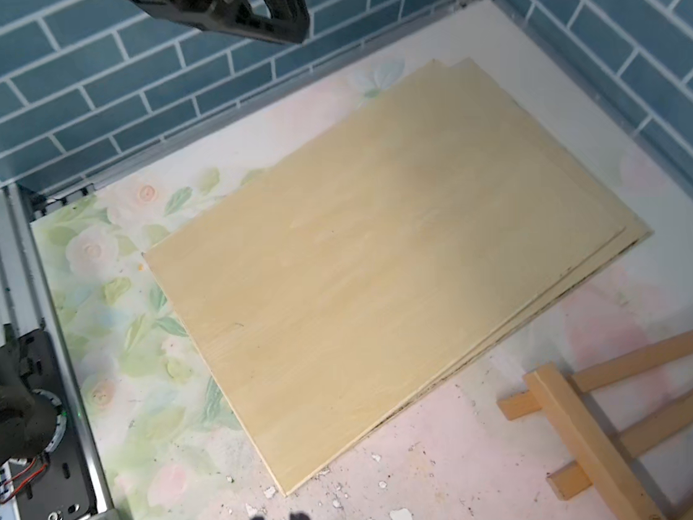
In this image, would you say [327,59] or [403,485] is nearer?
[403,485]

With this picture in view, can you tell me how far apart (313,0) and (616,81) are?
40.4cm

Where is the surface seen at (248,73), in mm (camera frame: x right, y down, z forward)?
(-140, -241, 584)

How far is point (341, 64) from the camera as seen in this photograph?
631mm

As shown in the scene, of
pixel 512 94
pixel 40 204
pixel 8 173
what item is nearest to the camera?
pixel 8 173

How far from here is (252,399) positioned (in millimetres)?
407

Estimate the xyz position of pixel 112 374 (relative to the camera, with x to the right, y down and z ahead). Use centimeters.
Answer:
(-25.7, 11.8, 41.2)

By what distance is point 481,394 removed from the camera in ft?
1.482

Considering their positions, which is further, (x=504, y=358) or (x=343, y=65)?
(x=343, y=65)

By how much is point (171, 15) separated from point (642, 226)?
534mm

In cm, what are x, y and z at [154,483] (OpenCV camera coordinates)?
(-19.1, 20.9, 37.5)

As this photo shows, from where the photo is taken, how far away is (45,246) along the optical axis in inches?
18.39

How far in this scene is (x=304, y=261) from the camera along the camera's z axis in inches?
18.82

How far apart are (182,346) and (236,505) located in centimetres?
16.3

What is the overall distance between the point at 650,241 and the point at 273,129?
1.499 ft

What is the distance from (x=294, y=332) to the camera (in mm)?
440

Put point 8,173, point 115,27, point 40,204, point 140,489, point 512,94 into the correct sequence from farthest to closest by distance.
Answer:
point 512,94
point 40,204
point 8,173
point 115,27
point 140,489

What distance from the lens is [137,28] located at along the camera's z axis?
0.448 m

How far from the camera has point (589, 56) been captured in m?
0.647

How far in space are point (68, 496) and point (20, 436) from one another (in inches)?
3.25

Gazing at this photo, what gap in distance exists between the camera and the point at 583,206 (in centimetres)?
54.0

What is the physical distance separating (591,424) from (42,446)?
506 mm

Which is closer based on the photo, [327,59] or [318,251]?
[318,251]
